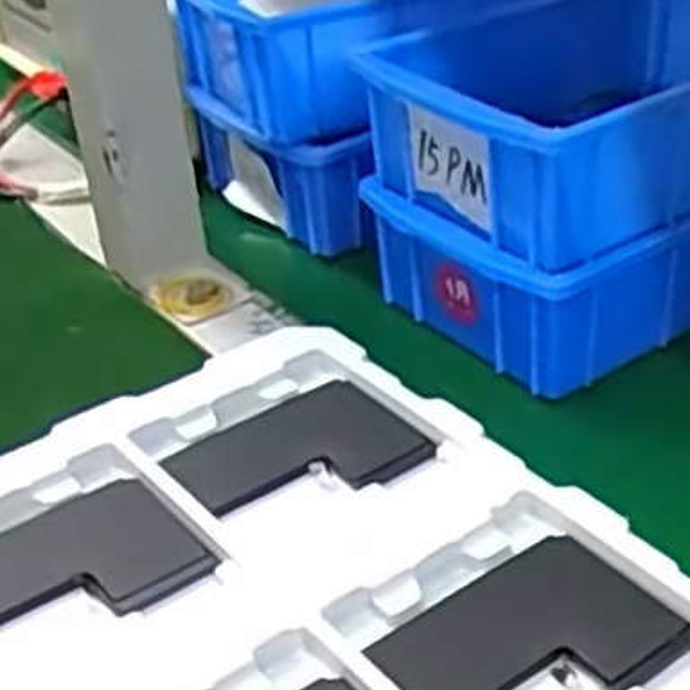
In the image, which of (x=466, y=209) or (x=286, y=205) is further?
(x=286, y=205)

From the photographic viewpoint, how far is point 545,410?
0.527 m

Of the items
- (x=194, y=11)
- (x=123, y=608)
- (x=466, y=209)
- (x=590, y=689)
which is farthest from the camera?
(x=194, y=11)

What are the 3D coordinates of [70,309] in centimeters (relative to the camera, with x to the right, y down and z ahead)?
(-13.3, -1.7, 59.4)

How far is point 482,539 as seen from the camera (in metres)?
0.417

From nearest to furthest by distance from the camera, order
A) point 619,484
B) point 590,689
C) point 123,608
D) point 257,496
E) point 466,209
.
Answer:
point 590,689, point 123,608, point 257,496, point 466,209, point 619,484

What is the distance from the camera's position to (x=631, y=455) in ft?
1.817

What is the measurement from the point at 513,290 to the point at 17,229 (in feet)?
1.055

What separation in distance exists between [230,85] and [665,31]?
226mm

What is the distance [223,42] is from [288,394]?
18.8 centimetres

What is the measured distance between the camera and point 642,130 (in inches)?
18.49

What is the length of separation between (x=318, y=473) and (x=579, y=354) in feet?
0.409

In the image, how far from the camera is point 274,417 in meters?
0.497

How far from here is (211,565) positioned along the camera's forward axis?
42.1 centimetres

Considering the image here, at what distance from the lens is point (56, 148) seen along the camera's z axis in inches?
30.07

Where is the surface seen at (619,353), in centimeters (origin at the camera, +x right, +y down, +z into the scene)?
(12.0, 0.3, 51.8)

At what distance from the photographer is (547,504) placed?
0.429 m

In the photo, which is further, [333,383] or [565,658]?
[333,383]

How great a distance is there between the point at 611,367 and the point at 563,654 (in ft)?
0.582

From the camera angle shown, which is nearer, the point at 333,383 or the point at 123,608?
the point at 123,608

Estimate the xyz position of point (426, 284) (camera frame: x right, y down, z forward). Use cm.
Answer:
(3.8, -2.8, 55.1)

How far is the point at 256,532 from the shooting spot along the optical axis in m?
0.437

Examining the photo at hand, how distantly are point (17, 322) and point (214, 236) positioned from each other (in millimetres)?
133
